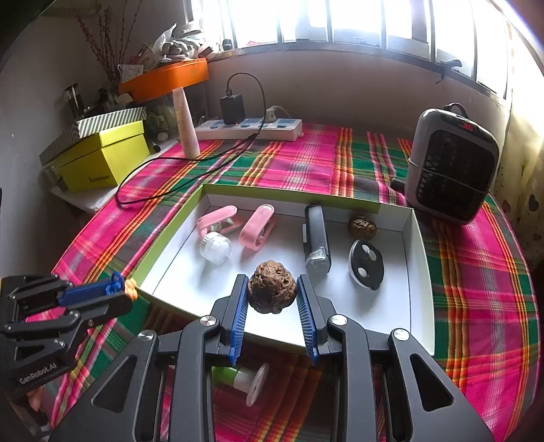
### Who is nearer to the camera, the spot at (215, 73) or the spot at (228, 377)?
The spot at (228, 377).

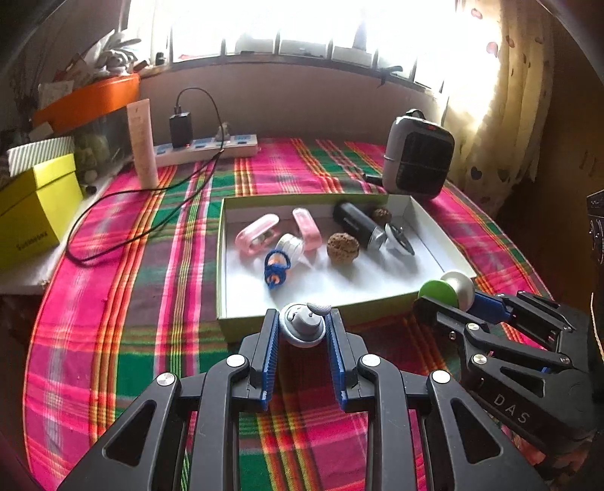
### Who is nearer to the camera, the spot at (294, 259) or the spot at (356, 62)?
The spot at (294, 259).

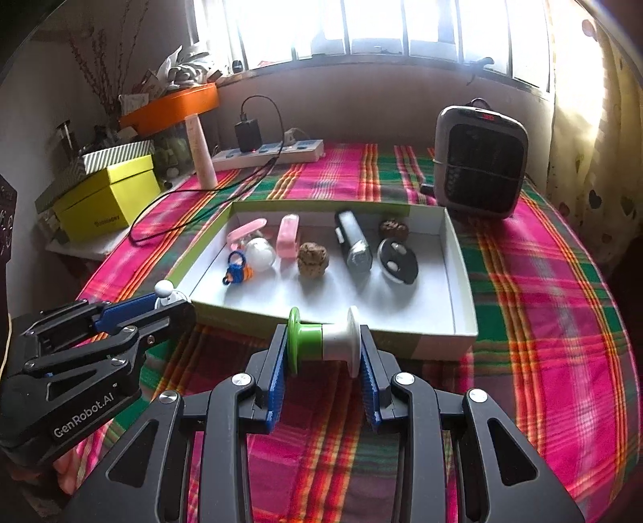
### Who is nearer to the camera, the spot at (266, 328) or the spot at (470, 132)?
The spot at (266, 328).

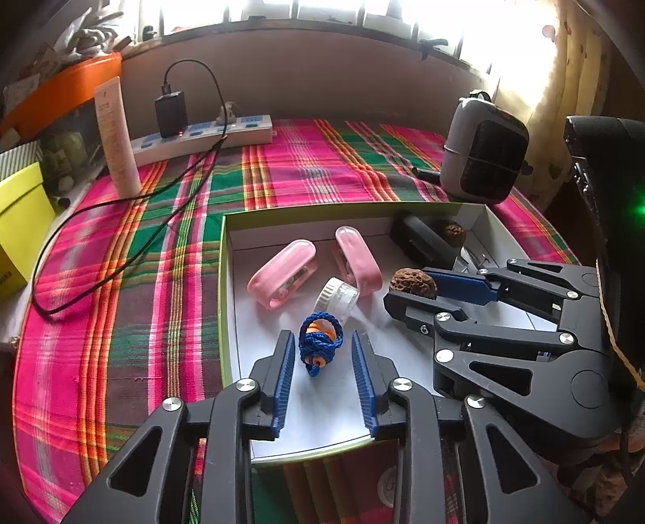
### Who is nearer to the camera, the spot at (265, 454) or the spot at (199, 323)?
The spot at (265, 454).

